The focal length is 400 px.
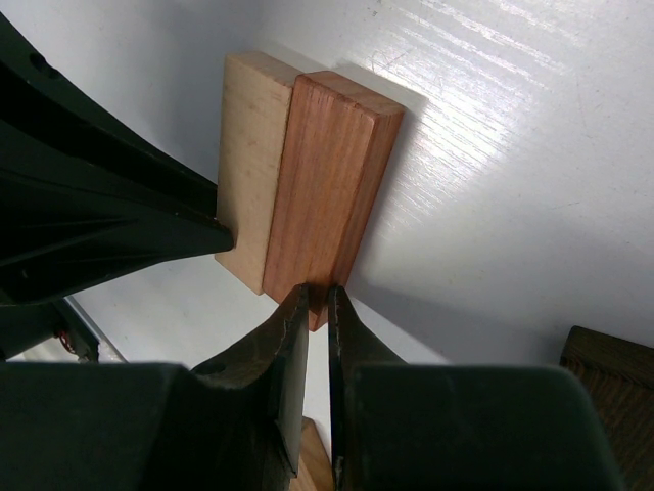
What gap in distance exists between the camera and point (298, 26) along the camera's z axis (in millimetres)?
121

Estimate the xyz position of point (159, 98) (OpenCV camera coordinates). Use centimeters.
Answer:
(-7.9, -6.5, 18.0)

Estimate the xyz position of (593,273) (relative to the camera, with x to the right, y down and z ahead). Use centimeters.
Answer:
(6.3, 0.7, 9.8)

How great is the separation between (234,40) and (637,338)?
150 millimetres

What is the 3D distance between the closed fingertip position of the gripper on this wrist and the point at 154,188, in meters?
0.078

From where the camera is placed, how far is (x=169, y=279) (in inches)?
10.02

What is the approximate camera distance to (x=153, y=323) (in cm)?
30.4

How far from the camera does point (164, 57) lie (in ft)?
0.548

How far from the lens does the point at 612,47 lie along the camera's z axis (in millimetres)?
79

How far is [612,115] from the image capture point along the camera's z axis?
83mm

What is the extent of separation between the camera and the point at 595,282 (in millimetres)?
98

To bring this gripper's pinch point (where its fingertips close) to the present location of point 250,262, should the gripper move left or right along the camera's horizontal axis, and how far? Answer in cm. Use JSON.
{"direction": "left", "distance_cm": 2.9}

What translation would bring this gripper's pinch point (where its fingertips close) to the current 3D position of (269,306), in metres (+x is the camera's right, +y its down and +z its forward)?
(-0.026, 0.012, 0.045)

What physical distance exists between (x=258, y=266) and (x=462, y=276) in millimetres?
79

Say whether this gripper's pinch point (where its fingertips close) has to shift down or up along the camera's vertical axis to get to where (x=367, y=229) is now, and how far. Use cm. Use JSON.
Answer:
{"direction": "up", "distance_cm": 2.3}

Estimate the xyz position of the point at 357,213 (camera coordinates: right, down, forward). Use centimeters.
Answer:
(0.7, -0.9, 12.4)

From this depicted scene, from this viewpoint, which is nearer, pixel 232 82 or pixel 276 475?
pixel 276 475

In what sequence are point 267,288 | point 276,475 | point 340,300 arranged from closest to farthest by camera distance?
1. point 276,475
2. point 340,300
3. point 267,288

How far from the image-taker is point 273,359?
8.1 centimetres

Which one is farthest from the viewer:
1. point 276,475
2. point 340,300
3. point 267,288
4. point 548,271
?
point 267,288

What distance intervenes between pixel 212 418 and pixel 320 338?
0.133m

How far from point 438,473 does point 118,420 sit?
0.025 m

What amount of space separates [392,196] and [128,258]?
9.6 centimetres

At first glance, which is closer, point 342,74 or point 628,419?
point 628,419

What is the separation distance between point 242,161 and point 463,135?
75 mm

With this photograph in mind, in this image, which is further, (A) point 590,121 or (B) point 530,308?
(B) point 530,308

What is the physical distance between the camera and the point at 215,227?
0.151 meters
